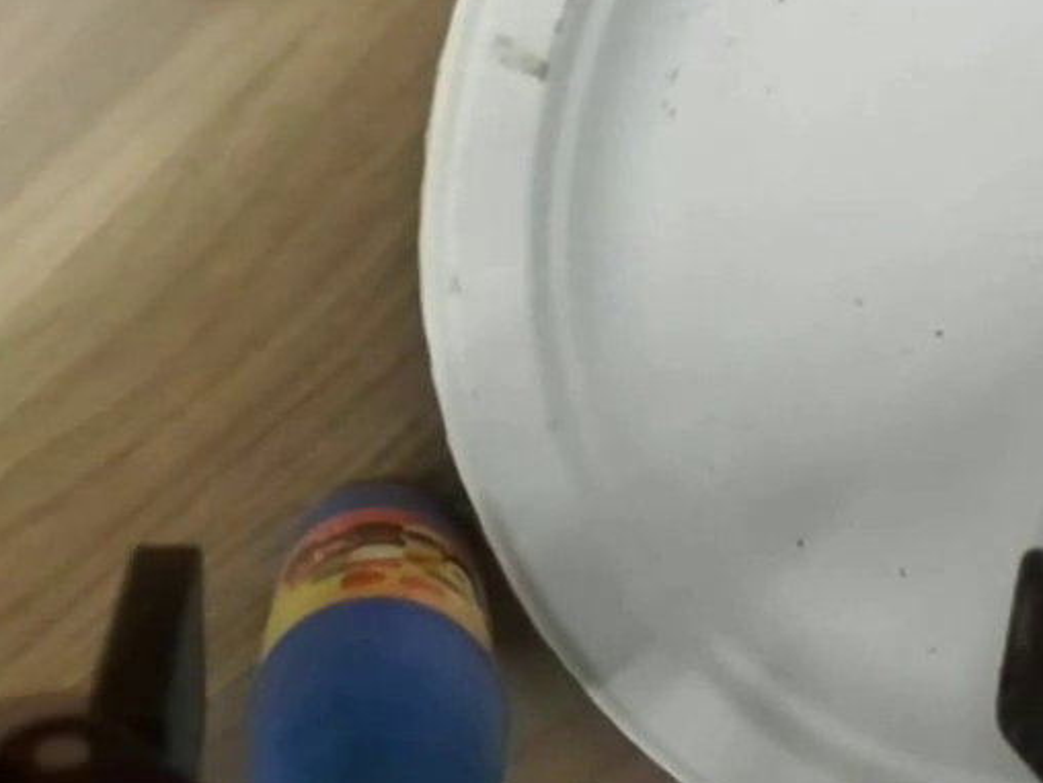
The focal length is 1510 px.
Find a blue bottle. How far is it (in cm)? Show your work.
Position in the image: (378, 689)
Opposite edges: (265, 655), (506, 706)
Size in pixels = √((506 - 265)² + (706 - 655)²) = 246 px
Actual size ≈ 3.1 cm
Depth = focal length × actual size / size in pixels = 1510 × 3.1 / 246 = 19.0 cm
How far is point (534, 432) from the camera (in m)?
0.216
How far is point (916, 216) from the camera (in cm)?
22.6
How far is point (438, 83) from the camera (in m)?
0.207
